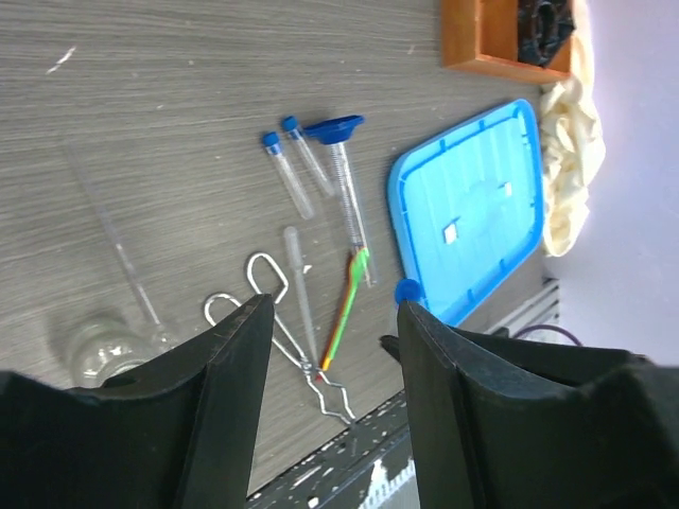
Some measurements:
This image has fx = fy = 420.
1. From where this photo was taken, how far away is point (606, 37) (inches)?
Approx. 25.4 in.
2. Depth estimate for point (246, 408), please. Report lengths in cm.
Approx. 10.7 cm.
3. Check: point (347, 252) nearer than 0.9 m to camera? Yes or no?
Yes.
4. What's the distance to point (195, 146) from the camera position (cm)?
Approx. 31.6 cm.
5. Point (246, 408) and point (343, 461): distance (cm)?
Approx. 40.2 cm.
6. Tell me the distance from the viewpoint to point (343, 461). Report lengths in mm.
Approx. 460 mm.
